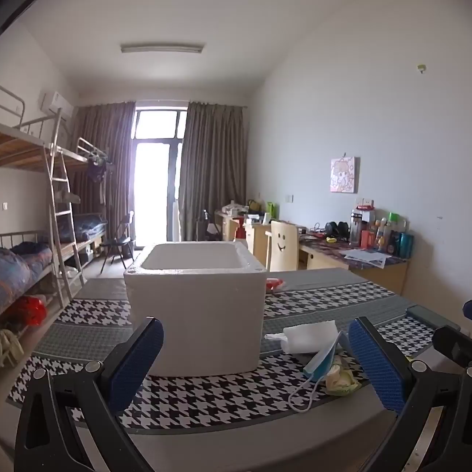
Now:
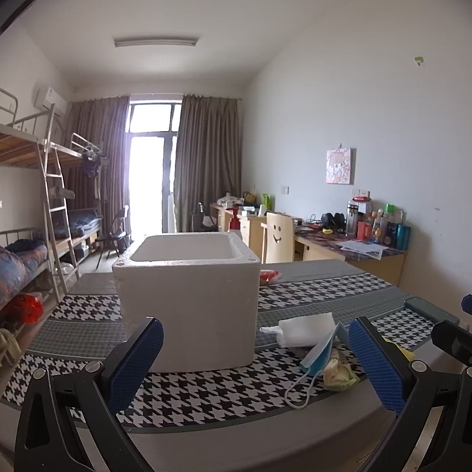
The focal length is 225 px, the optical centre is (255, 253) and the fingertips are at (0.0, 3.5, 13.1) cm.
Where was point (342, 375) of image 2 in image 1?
[343, 380]
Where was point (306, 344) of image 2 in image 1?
[309, 351]
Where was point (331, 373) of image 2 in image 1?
[333, 378]
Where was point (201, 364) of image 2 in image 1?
[207, 369]
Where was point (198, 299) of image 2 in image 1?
[206, 306]
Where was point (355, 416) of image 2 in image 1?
[356, 420]
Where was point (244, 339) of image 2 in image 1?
[249, 345]
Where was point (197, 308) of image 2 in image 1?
[205, 316]
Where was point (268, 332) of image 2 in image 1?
[273, 339]
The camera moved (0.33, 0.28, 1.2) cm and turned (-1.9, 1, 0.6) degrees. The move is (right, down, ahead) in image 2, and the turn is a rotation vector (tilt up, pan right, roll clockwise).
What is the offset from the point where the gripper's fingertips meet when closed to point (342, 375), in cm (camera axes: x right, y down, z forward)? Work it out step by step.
Match in image 1: (343, 380)
Lens distortion: too large to triangulate
Depth by eye ≈ 23.8 cm
Right of the camera ≈ 10.9 cm
Down from the camera ≈ 15.4 cm
From the fingertips = (right, down, depth) - fingertips = (10.9, 15.4, 23.8) - (0.0, 3.5, 13.1) = (10.9, 11.9, 10.7) cm
Is that point where the fingertips would close? no
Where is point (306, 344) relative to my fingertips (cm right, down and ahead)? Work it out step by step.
Match in image 1: (309, 351)
Lens distortion: too large to triangulate
Depth by eye ≈ 30.9 cm
Right of the camera ≈ 7.6 cm
Down from the camera ≈ 13.6 cm
From the fingertips = (right, down, depth) - fingertips = (7.6, 13.6, 30.9) - (0.0, 3.5, 13.1) = (7.6, 10.1, 17.8) cm
Is that point where the fingertips would close? no
